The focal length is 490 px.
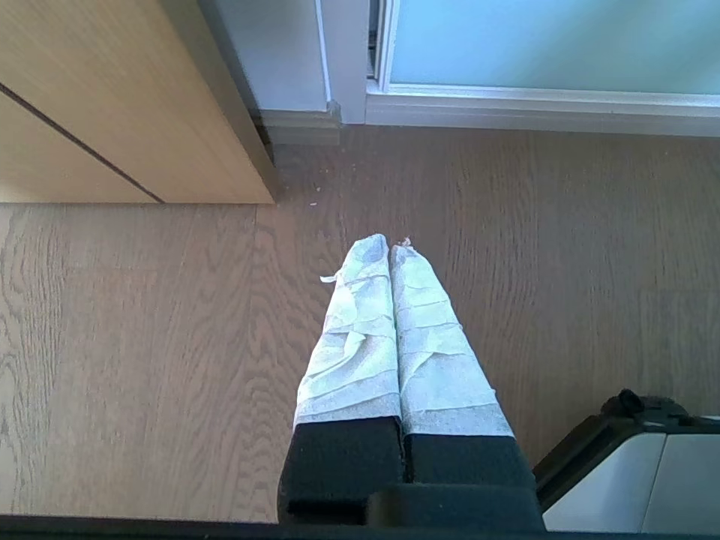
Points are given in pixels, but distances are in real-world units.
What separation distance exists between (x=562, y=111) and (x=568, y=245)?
0.179 meters

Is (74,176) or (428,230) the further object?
(428,230)

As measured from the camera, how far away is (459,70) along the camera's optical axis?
0.580 m

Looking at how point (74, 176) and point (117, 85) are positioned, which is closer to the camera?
point (117, 85)

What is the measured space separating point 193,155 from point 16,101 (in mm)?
156

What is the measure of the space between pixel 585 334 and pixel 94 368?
65.9 centimetres

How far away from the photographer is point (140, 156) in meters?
0.483

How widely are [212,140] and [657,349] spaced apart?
61.7cm

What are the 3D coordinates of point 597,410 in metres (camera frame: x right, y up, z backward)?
(0.311, -0.185, -0.648)

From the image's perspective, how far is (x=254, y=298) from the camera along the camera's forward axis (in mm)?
654

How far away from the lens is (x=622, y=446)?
39.8 cm

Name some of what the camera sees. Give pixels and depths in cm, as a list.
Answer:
- wood panel [44, 97]: 36.0 cm

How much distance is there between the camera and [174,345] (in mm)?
640

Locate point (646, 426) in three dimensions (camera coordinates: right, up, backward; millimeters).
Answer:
(233, -128, -404)

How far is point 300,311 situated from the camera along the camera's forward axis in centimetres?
65.4

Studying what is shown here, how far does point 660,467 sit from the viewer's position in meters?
0.397

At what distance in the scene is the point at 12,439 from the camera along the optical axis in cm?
61.7

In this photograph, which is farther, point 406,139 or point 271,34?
point 406,139
